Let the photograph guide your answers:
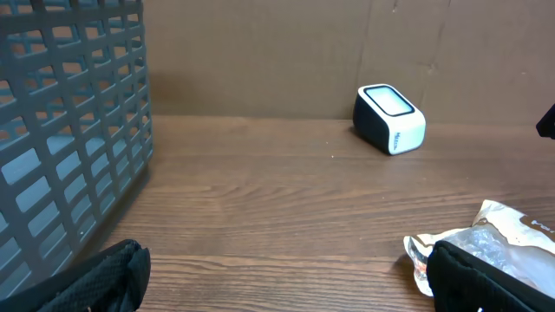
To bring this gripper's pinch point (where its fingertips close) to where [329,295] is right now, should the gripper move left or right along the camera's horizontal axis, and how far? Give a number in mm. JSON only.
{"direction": "right", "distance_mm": 48}

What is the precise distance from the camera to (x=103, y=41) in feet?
0.790

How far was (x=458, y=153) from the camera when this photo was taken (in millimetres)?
497

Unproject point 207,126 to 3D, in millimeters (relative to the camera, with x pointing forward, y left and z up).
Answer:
(568, 143, 60)

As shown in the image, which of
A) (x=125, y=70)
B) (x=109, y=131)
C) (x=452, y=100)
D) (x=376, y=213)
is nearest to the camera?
(x=109, y=131)

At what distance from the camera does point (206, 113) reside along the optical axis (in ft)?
2.044

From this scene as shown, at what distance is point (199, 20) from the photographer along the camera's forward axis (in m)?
0.529

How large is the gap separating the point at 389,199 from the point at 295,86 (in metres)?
0.314

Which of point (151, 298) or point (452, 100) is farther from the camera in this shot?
point (452, 100)

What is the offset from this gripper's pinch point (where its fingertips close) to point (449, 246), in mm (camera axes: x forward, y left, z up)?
(-10, -53, 6)

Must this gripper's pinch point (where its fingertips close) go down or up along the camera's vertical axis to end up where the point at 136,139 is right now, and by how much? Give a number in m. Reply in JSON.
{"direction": "up", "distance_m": 0.055}

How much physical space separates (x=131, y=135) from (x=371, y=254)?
29.7cm

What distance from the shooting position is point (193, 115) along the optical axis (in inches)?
24.44

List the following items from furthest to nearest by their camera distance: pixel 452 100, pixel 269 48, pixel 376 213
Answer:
pixel 452 100, pixel 269 48, pixel 376 213

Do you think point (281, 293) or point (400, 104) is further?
point (400, 104)

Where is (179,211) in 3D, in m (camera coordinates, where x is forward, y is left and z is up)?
(0.352, 0.125, -0.069)

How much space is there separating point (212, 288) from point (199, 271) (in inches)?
0.96

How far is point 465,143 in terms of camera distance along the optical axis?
1.744 ft

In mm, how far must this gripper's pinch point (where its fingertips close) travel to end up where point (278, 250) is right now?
219

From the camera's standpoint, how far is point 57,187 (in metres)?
0.201

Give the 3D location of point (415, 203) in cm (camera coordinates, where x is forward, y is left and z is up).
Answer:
(37.6, -18.4, -6.2)

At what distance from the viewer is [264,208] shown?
0.361 metres

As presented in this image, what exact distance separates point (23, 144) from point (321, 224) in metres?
0.282

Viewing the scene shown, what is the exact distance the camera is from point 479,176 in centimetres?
43.6

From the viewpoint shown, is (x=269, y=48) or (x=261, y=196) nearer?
(x=261, y=196)

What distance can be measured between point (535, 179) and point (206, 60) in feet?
1.979

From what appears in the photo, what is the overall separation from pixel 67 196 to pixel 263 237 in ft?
0.620
